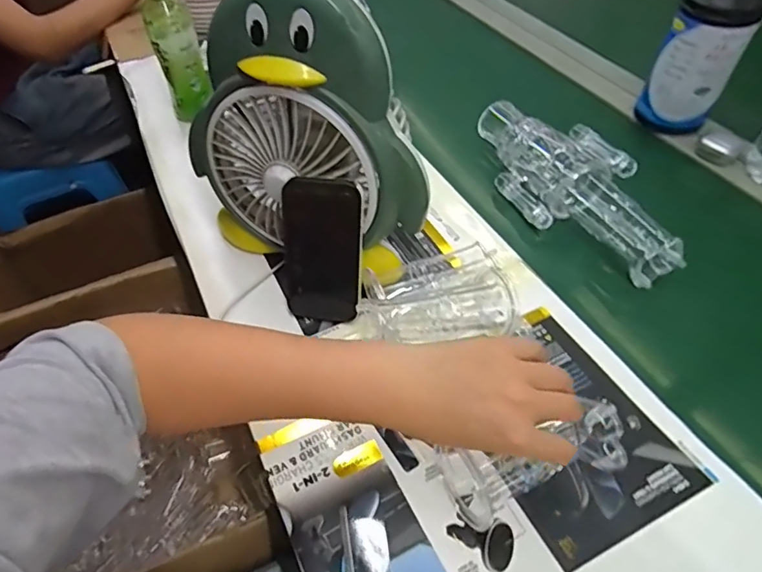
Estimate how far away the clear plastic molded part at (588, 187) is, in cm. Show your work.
Edge pixels: (477, 127), (684, 250)
Physical size across the line of sight ≈ 28.7 cm
Apparent size = √((684 − 477)² + (250 − 127)²) = 241 px
Focal length ≈ 510 px
Distance from the camera = focal length × physical size / apparent size = 510 × 28.7 / 241 = 60.7 cm
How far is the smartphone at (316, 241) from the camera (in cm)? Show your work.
Edge pixels: (319, 178), (319, 321)
Physical size across the line of sight ≈ 14.0 cm
Apparent size = 321 − 178 = 143 px
Distance from the camera = focal length × physical size / apparent size = 510 × 14.0 / 143 = 49.9 cm
